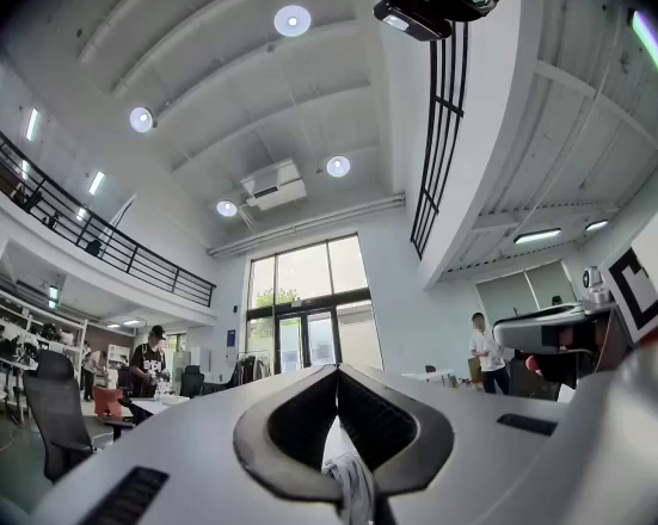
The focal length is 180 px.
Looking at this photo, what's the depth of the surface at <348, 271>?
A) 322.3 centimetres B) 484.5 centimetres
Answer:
B)
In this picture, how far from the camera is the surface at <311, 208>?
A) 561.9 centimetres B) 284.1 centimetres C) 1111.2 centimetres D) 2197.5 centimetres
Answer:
A)
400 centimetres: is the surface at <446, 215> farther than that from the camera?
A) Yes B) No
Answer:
B)
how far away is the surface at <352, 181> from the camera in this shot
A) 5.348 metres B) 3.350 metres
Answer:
A)
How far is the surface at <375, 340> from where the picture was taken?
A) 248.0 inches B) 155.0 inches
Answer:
B)
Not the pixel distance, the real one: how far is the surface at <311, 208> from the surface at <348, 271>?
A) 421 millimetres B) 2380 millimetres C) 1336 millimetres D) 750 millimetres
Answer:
B)
